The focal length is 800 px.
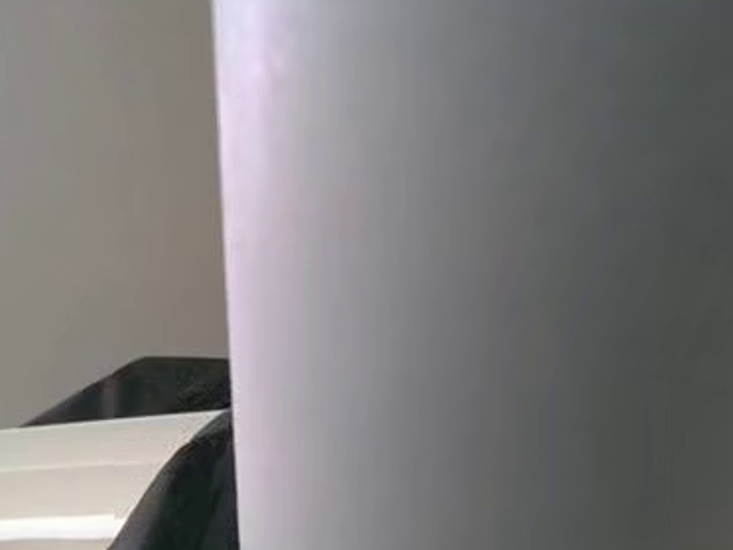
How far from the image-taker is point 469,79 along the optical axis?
0.159ft

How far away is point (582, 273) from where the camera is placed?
0.050 m

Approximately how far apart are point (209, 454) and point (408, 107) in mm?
38

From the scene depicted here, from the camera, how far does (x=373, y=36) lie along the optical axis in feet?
0.165

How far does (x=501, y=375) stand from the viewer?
0.173 ft

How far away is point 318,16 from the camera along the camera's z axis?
0.051 meters

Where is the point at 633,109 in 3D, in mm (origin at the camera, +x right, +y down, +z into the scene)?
(15, -10, 47)

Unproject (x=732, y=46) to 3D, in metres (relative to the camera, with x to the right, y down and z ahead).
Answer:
(0.020, -0.013, 0.046)

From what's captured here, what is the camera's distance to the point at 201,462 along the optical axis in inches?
2.77

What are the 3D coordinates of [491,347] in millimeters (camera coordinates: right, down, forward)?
(8, 5, 52)

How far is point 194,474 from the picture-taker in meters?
0.069

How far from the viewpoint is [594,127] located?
4.8 centimetres

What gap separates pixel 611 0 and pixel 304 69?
0.019 m

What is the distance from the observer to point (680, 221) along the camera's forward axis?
0.160 feet
